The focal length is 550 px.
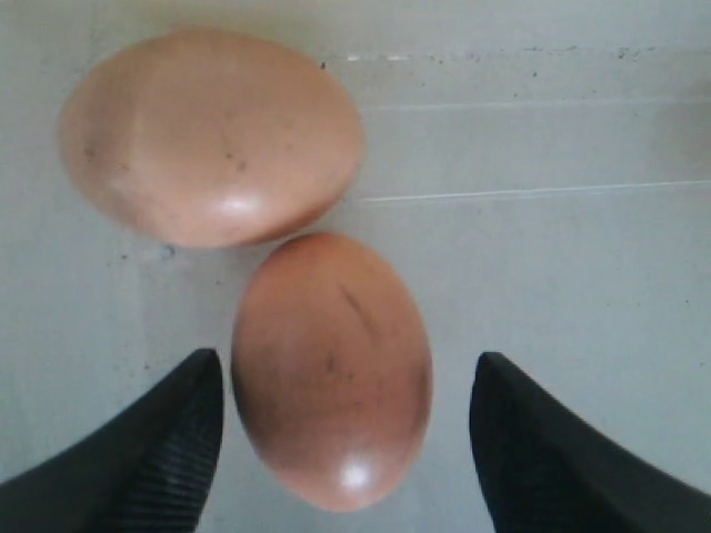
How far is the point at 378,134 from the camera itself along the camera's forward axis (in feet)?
0.482

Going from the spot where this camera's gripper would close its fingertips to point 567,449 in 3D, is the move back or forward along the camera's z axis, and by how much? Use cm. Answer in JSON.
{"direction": "back", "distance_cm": 4.0}

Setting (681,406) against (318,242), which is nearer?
(318,242)

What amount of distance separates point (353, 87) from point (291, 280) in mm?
59

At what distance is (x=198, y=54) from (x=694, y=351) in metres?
0.167

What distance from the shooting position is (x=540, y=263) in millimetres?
160

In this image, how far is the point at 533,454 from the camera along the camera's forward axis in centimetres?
8.7

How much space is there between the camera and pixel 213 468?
0.113 m

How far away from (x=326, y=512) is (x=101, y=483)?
101 mm

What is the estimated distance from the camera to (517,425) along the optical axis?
0.094 metres

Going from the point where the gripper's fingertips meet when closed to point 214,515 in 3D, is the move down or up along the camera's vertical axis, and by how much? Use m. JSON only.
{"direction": "down", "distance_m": 0.042}

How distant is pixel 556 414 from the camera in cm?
9.1

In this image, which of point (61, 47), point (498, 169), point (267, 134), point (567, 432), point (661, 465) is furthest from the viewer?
point (661, 465)

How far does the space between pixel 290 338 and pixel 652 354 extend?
0.122 m

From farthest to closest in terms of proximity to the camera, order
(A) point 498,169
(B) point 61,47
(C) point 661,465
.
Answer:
1. (C) point 661,465
2. (A) point 498,169
3. (B) point 61,47

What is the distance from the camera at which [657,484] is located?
71 mm

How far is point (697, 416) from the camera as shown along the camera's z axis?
0.575ft

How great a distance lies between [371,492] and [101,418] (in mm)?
76

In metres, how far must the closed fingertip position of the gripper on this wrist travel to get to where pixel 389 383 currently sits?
0.015

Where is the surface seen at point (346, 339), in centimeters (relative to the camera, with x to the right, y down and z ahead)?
(-0.1, 1.9, 10.8)

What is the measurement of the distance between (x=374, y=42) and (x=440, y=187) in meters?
0.042

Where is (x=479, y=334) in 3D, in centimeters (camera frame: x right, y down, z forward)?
(3.6, 2.6, 15.8)

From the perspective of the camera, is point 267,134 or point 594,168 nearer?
point 267,134

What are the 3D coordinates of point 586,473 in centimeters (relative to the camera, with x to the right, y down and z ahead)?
(3.1, 3.1, 7.4)

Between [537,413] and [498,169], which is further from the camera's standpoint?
[498,169]

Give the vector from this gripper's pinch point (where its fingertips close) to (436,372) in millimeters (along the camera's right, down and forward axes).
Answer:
(24, 5, 37)

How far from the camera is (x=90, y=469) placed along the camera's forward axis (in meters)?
0.073
